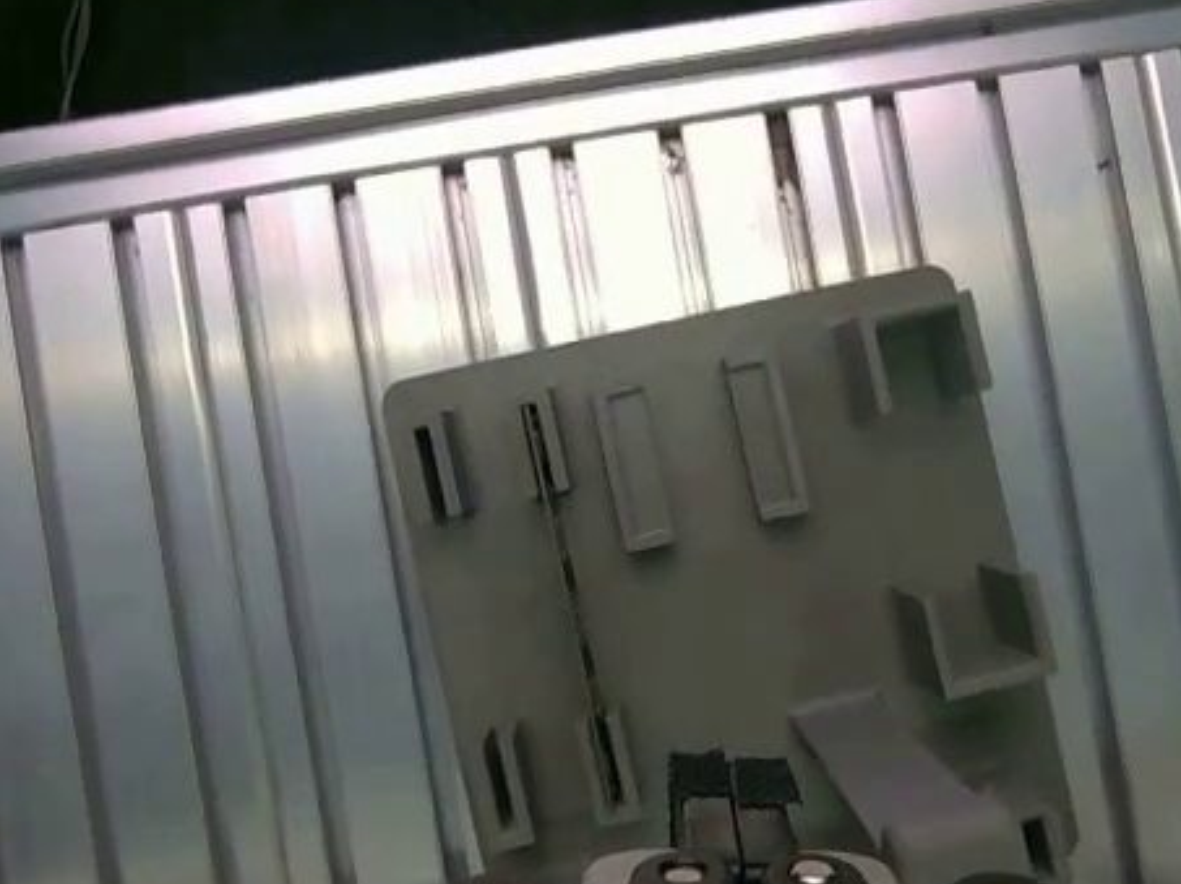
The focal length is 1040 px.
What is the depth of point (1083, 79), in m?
0.387
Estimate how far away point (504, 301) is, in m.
0.370
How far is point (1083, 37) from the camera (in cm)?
38.0
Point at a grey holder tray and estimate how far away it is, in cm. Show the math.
Pixel: (770, 475)
Edges: (446, 690), (1017, 568)
Apparent span = √((1017 - 446)² + (690 - 568)²) = 584 px
Real span ≈ 19.8 cm
Depth = focal length · real span / apparent span = 1040 · 19.8 / 584 = 35.3 cm
